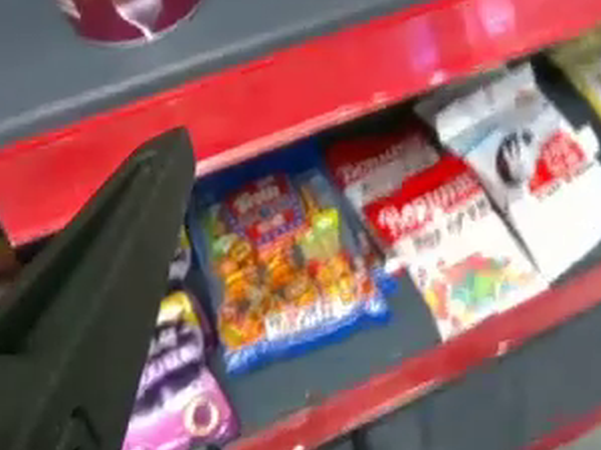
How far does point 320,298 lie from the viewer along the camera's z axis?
0.647 meters

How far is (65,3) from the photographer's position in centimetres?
30.4

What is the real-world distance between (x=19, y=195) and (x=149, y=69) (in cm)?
7.5

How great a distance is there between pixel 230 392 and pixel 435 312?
209 millimetres

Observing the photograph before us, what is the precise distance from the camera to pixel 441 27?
0.980 ft

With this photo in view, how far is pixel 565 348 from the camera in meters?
1.029

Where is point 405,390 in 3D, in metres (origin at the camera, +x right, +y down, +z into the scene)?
(0.104, 0.160, 0.636)

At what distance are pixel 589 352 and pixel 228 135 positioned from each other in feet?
2.998

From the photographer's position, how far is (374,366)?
24.88 inches

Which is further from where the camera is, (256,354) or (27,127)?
(256,354)

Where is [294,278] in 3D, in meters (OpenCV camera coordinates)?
(-0.002, 0.053, 0.663)

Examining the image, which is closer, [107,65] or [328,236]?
[107,65]

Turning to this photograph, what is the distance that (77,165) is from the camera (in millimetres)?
293

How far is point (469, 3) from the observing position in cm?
29.6

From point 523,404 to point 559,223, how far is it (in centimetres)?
44.6

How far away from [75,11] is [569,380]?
941 mm

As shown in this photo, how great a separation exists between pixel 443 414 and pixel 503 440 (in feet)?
0.319

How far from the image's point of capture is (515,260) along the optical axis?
647 millimetres

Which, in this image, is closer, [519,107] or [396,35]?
[396,35]

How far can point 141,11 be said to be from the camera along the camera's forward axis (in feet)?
0.977

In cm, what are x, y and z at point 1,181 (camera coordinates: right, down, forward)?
(-11.9, -1.8, 28.8)
